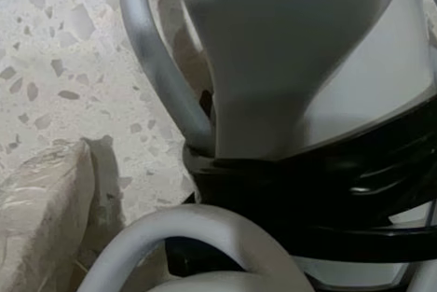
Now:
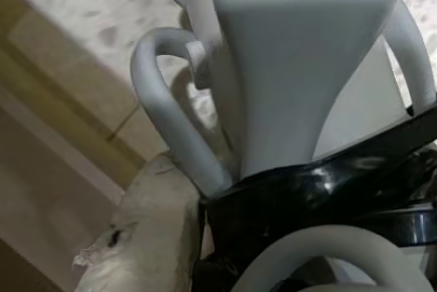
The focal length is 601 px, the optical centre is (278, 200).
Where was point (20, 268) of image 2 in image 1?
hidden
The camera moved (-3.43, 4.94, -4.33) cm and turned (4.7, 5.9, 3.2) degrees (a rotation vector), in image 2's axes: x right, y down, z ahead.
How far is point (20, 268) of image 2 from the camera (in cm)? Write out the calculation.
In image 1: hidden, so can't triangulate
Estimated depth ~ 69.8 cm
